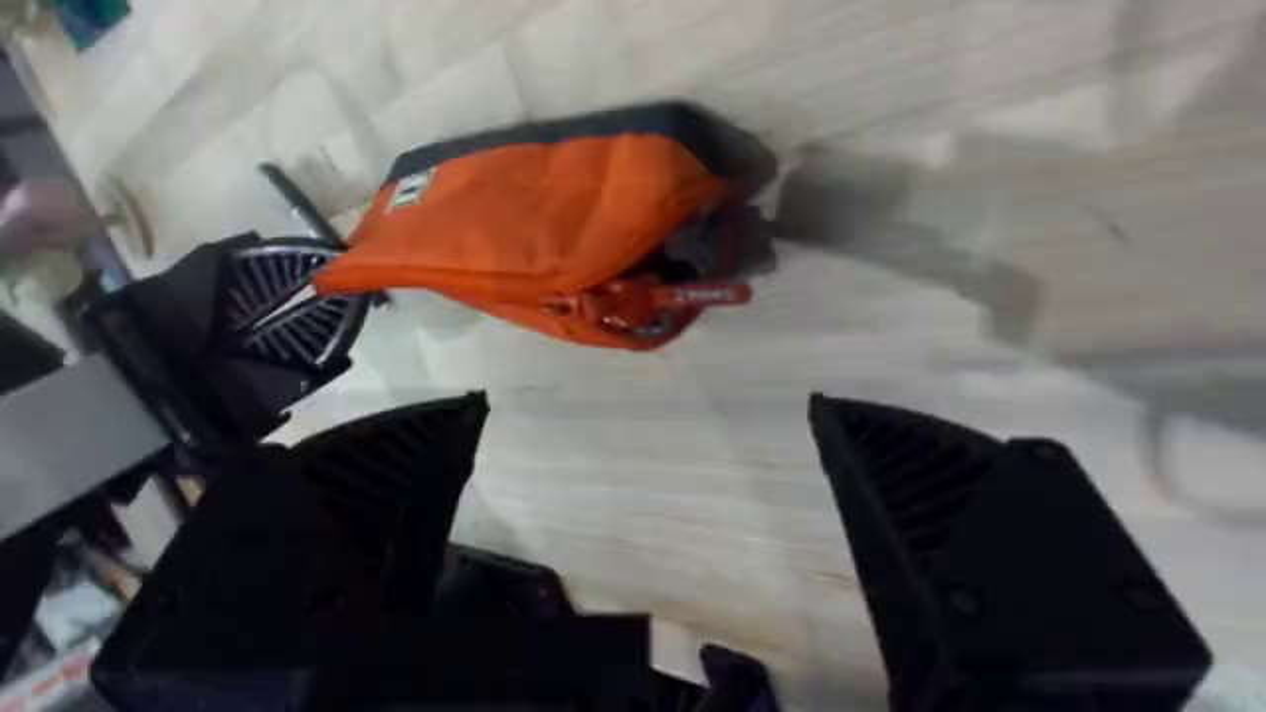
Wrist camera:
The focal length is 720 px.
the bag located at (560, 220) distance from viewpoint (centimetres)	27
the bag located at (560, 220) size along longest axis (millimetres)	198
